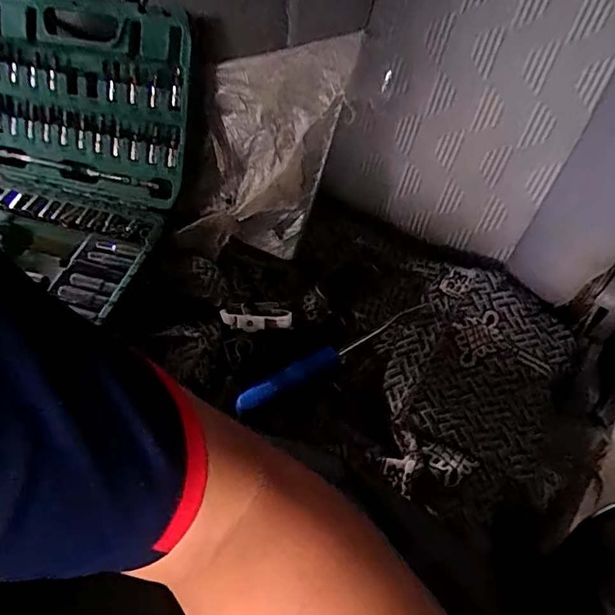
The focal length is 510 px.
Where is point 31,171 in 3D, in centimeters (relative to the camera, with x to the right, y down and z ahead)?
(-32.6, -16.1, 59.7)

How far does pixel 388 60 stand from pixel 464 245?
0.193 meters

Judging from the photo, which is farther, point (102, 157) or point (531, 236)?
point (102, 157)

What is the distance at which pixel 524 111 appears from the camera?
1.444 feet

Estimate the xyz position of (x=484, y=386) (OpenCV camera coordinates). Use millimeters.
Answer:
(159, 71, 454)

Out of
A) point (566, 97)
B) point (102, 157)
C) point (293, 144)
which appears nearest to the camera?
point (566, 97)

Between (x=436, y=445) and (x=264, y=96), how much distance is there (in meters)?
0.362

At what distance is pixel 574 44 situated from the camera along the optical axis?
15.90 inches

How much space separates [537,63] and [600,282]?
0.201 m

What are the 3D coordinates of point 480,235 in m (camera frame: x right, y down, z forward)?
(0.175, -0.073, 0.510)

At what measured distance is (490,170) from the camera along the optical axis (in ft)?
1.571

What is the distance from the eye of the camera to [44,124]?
56.7 centimetres

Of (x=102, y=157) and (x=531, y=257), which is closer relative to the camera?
(x=531, y=257)

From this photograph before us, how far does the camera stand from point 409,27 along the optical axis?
442mm

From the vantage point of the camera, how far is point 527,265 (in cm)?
49.9

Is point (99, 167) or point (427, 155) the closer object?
point (427, 155)

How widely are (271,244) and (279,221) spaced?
27 mm

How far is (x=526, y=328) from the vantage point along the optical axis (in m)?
0.471

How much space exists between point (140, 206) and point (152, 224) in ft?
0.095

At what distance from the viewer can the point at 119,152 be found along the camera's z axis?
1.831 feet

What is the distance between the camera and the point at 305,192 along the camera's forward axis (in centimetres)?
50.0

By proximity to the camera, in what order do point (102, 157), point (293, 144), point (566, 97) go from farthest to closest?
1. point (102, 157)
2. point (293, 144)
3. point (566, 97)

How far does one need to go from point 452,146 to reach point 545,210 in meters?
0.106
